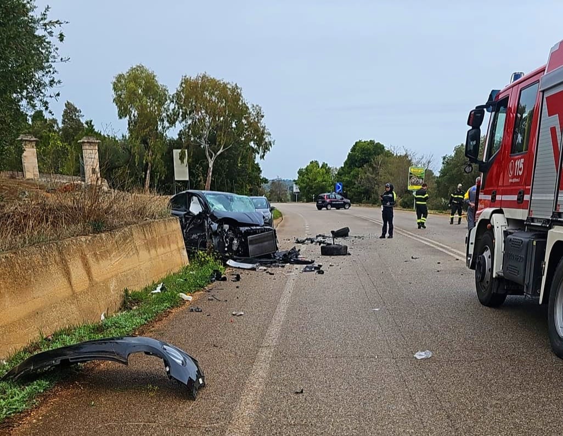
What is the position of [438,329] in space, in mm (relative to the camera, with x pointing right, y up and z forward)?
(1846, -1314, 5375)

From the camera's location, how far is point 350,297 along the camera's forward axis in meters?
7.22

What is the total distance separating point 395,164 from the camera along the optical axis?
51.9 m

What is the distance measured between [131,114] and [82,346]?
40676mm

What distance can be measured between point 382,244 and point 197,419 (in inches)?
463

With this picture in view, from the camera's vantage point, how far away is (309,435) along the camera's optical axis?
306 cm

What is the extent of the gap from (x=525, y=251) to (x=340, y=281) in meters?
3.96

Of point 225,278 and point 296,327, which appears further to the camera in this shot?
point 225,278

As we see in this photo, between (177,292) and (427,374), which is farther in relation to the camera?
(177,292)

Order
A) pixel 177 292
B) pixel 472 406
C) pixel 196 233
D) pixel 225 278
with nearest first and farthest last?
pixel 472 406 → pixel 177 292 → pixel 225 278 → pixel 196 233

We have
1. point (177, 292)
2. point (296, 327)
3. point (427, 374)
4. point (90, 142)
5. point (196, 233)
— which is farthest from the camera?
point (90, 142)

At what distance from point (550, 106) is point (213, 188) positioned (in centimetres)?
4164

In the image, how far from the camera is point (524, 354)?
14.7ft

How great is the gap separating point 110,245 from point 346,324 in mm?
3345

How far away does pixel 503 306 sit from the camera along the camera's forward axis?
639 cm

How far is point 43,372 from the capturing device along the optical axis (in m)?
3.92

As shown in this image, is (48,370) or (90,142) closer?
(48,370)

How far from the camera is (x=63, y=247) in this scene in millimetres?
5180

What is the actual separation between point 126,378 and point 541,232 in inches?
179

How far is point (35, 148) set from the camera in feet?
76.7

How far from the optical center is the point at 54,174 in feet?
27.2

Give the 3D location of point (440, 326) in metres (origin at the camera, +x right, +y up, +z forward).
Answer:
(1.93, -1.31, 5.53)

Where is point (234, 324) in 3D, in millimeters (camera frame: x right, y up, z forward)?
(-590, -1345, 5754)
